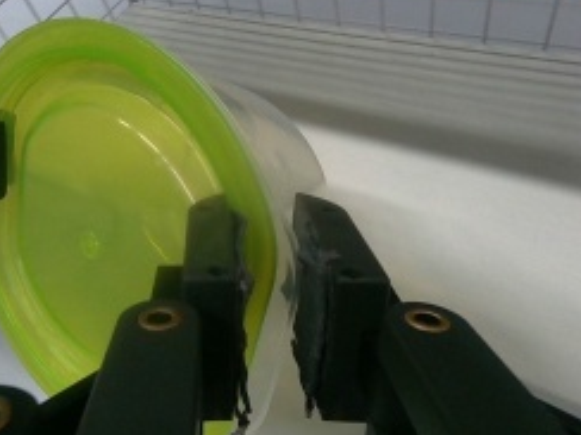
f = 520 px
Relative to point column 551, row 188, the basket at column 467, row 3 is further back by 81mm.
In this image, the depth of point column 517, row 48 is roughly 258mm.
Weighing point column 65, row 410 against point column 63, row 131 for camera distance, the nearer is point column 65, row 410.
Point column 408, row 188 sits 220mm from the camera.
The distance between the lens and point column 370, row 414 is 80mm.
